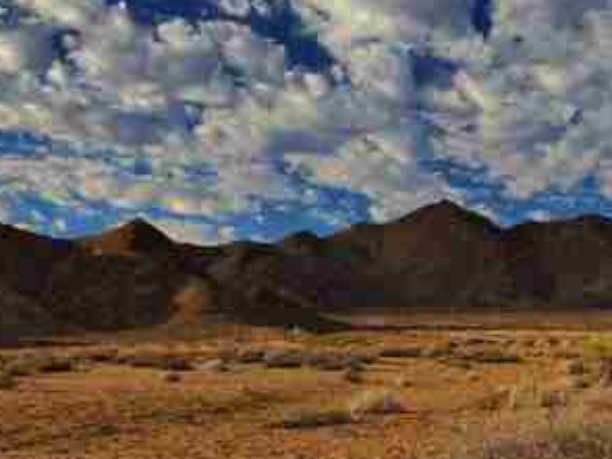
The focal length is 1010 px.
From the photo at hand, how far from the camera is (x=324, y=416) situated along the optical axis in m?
18.9

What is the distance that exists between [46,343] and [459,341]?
86.6 feet

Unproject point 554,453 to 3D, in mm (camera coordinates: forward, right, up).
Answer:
(7091, 1764, -1581)

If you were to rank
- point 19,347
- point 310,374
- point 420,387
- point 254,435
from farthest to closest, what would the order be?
point 19,347 → point 310,374 → point 420,387 → point 254,435

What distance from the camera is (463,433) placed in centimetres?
833

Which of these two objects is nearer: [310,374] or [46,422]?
[46,422]

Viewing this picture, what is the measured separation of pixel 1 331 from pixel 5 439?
59.7m

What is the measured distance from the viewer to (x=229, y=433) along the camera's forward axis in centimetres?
1761

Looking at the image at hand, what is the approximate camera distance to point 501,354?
148ft

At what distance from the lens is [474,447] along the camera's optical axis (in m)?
7.60

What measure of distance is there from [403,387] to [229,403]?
5981 mm

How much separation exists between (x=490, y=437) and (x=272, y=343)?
49121 mm

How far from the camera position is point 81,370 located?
3420cm

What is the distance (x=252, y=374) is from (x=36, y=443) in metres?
16.3

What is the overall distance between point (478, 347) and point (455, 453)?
45538 millimetres

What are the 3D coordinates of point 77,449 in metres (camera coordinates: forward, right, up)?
(15.83, -3.35, -3.26)

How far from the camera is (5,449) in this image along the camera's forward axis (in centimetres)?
1595

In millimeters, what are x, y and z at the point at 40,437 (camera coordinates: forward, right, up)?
(17256, -4239, -3334)

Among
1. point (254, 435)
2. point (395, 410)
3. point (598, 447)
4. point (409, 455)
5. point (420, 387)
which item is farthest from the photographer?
point (420, 387)

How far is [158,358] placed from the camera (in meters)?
41.8

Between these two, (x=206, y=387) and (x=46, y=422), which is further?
(x=206, y=387)

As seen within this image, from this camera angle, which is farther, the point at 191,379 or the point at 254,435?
the point at 191,379

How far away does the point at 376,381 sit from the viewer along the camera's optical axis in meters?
29.7
